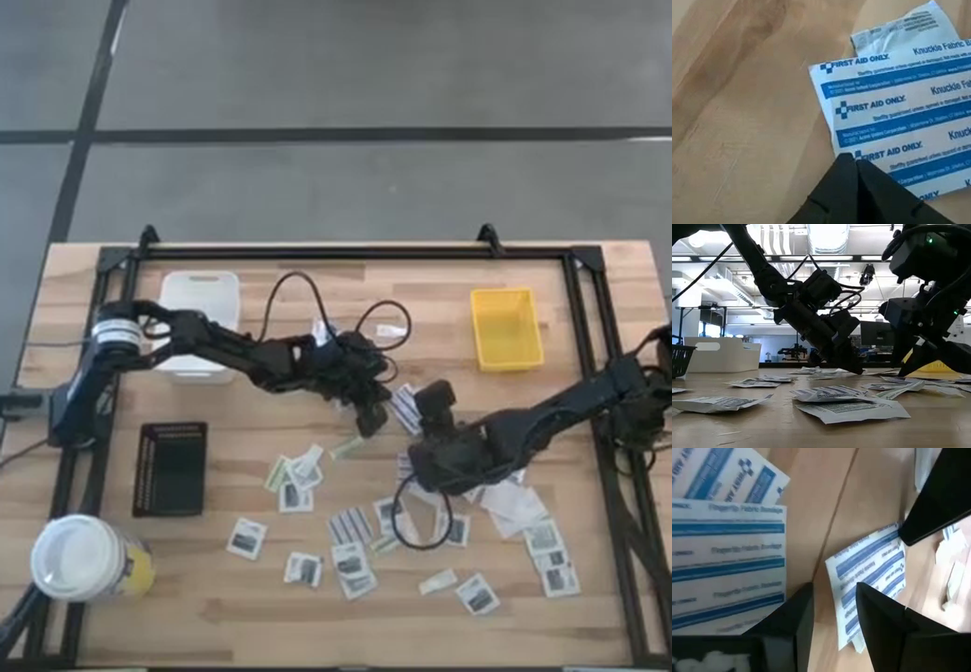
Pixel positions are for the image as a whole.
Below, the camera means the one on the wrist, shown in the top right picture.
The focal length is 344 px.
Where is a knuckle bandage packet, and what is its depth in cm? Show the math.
Pixel: (940, 113)
Opposite edges: (920, 47), (965, 187)
Span in the image = √((965 - 920)² + (187 - 47)²) = 147 px
True span ≈ 5.5 cm
Depth = focal length · true span / span in the image = 344 · 5.5 / 147 = 12.9 cm
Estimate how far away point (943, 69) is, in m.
0.13
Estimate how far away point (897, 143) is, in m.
0.12
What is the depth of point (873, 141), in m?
0.11
